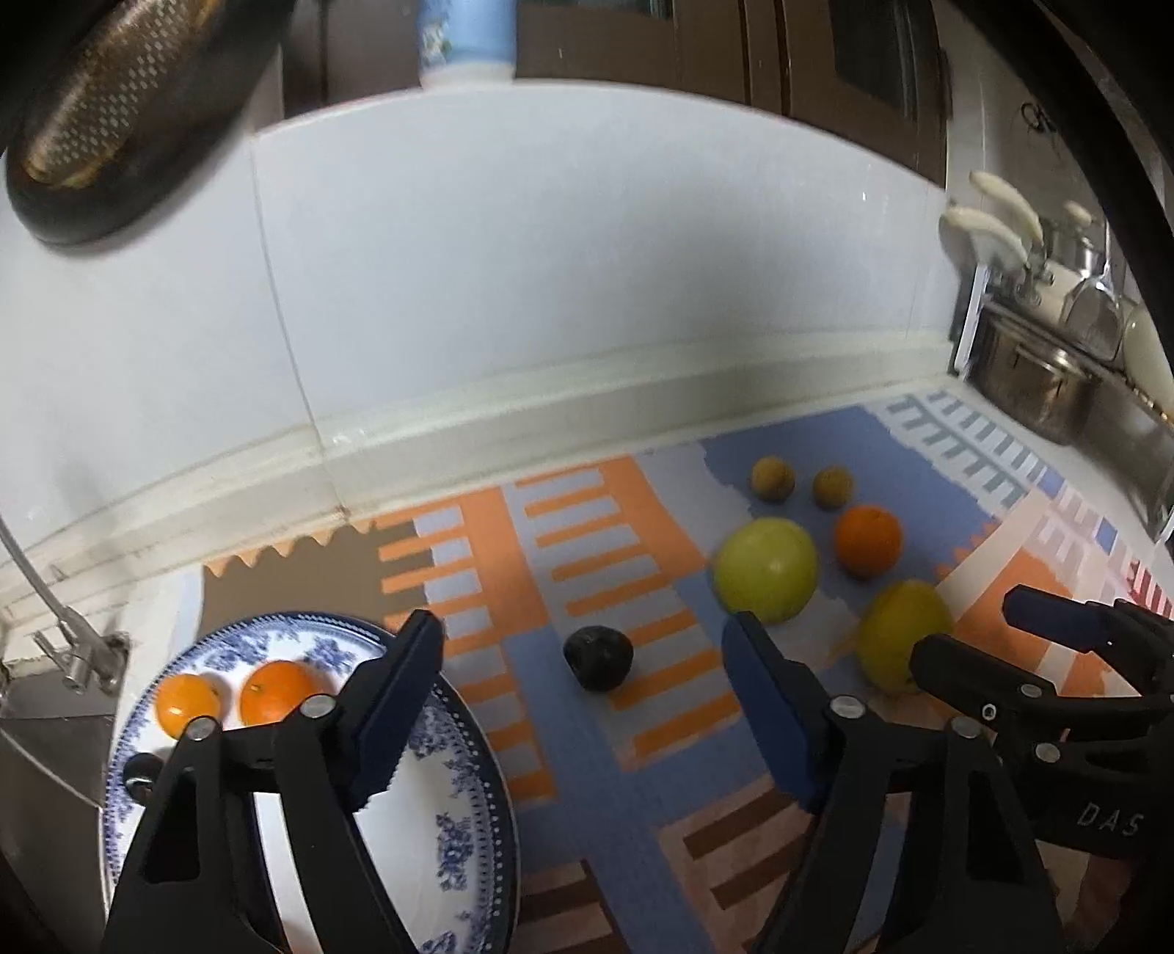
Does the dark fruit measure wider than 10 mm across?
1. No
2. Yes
2.
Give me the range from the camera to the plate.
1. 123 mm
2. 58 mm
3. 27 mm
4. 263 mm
1.
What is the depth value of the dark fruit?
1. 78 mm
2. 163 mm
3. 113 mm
2.
